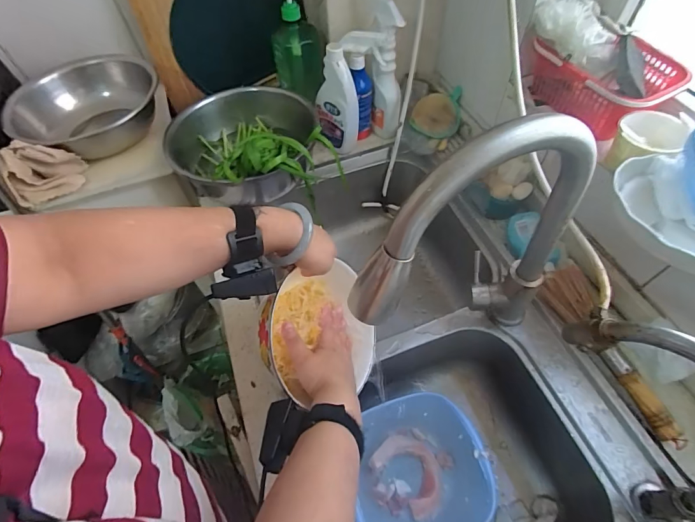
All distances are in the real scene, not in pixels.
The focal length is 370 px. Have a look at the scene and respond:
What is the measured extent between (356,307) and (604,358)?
39.6 cm

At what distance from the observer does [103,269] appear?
320mm

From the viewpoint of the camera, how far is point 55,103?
74.7 cm

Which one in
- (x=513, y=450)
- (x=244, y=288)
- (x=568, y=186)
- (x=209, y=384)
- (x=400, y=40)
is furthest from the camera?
(x=209, y=384)

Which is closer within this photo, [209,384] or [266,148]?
[266,148]

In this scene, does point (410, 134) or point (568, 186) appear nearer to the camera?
point (568, 186)

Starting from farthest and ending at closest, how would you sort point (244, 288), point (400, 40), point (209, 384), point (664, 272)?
point (209, 384) > point (400, 40) > point (664, 272) > point (244, 288)

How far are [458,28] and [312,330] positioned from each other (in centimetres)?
70.0

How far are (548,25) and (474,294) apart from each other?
0.407 m

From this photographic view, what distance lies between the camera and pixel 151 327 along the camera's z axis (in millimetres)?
1072

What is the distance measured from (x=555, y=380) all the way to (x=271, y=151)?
0.559m

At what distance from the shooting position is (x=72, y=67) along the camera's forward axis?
772mm

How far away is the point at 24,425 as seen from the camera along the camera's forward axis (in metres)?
0.238

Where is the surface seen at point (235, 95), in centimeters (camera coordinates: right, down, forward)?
(-23.3, -34.5, 77.9)

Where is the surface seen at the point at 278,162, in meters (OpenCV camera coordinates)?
(-0.113, -0.162, 0.611)

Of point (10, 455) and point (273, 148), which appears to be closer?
point (10, 455)

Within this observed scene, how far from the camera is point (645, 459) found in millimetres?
485

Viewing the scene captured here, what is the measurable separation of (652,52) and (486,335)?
0.496 meters

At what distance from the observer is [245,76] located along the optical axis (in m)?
0.846

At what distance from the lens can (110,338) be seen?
996mm

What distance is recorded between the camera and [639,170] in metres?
0.489

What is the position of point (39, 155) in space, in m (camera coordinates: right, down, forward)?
(-0.527, -0.180, 0.639)

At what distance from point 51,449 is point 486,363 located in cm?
61.8
